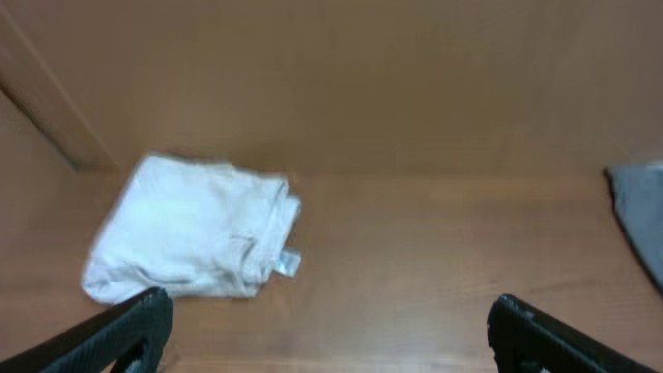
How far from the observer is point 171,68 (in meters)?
0.531

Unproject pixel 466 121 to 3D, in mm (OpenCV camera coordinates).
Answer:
(249, -123, 623)

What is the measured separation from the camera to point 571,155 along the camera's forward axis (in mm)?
698

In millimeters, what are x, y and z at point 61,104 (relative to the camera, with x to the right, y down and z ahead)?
(-474, -146, 582)

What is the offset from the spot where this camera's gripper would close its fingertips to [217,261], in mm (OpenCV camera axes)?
(-173, 78, 412)

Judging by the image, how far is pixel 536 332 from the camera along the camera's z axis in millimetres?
74

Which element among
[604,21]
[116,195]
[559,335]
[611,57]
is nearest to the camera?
[559,335]

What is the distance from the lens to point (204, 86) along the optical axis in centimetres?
55.7

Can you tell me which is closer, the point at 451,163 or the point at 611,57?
the point at 611,57

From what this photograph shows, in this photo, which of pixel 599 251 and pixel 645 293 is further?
pixel 599 251

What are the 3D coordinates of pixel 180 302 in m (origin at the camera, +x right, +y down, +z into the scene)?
(-0.235, 0.177, 0.519)

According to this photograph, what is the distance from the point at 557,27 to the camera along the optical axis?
1.620 ft

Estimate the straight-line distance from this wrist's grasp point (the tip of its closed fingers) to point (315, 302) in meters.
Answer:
0.453

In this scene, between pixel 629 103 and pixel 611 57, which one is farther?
pixel 629 103

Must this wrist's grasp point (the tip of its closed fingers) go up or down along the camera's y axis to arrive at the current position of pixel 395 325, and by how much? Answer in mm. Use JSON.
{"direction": "down", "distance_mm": 172}

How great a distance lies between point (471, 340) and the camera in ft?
1.602

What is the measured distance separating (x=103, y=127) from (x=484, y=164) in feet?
2.489

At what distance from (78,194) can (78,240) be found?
126 mm

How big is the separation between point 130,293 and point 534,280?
64.1cm

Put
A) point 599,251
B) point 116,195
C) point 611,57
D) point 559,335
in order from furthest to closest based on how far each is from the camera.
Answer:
point 116,195 → point 599,251 → point 611,57 → point 559,335

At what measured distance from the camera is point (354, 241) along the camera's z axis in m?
0.605

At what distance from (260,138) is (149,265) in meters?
0.290

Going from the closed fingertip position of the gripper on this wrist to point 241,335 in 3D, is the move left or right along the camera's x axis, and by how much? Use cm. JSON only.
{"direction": "left", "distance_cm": 13.1}

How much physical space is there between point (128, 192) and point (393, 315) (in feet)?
1.620

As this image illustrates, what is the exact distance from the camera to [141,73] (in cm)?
53.6

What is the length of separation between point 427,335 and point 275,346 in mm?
222

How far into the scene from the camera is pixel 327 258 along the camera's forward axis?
57.9cm
